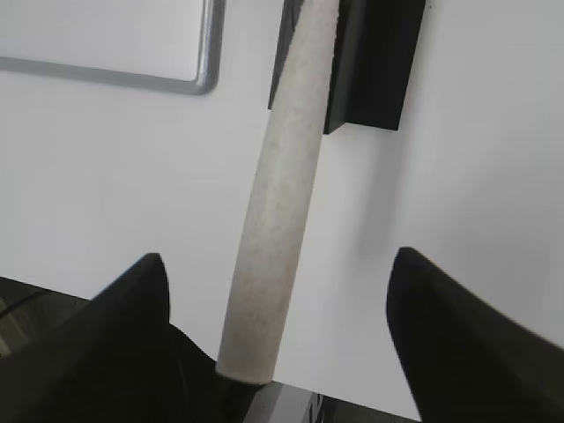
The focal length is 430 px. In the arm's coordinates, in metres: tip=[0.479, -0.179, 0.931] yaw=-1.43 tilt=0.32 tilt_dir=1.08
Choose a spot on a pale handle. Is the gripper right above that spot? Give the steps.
Pale handle: pixel (277, 194)
Spot straight below the gripper: (287, 272)
Gap right in the picture ≈ -0.004 m
Gap up in the picture ≈ 0.024 m
Picture right, in the arm's axes = (cos(yaw), sin(yaw)) = (cos(-1.43), sin(-1.43)) = (0.140, -0.990)
Picture up, in the arm's axes = (-sin(yaw), cos(yaw)) = (0.990, 0.140)
Move = gap right × picture right + gap up × picture up = -0.004 × (0.140, -0.990) + 0.024 × (0.990, 0.140) = (0.023, 0.007) m
Goal = tip + move = (0.479, -0.179) + (0.023, 0.007) = (0.502, -0.172) m
Length of the move = √(0.023² + 0.007²) = 0.024 m
Lined up (within 0.02 m)? 0.024 ≥ 0.02, so no
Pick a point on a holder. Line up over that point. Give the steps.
Holder: pixel (374, 62)
Spot straight below the gripper: (287, 272)
Gap right in the picture ≈ 0.018 m
Gap up in the picture ≈ 0.068 m
Picture right, in the arm's axes = (cos(yaw), sin(yaw)) = (cos(-1.43), sin(-1.43)) = (0.140, -0.990)
Picture up, in the arm's axes = (-sin(yaw), cos(yaw)) = (0.990, 0.140)
Move = gap right × picture right + gap up × picture up = 0.018 × (0.140, -0.990) + 0.068 × (0.990, 0.140) = (0.070, -0.008) m
Goal = tip + move = (0.479, -0.179) + (0.070, -0.008) = (0.549, -0.187) m
Length of the move = √(0.070² + (-0.008)²) = 0.070 m
Lined up before the move (within 0.02 m)? 0.070 ≥ 0.02, so no
